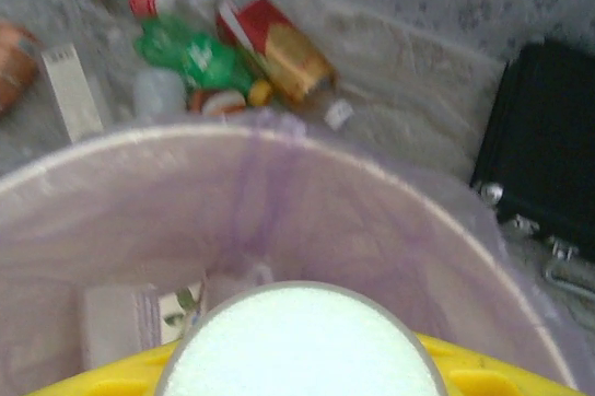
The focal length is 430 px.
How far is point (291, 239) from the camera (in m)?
0.27
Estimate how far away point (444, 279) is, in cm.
17.3
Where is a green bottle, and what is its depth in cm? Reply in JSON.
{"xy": [208, 62], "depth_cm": 44.1}
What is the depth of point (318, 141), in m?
0.16
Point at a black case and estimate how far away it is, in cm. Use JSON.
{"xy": [558, 161], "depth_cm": 41.7}
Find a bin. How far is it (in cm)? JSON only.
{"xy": [130, 204], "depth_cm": 19.0}
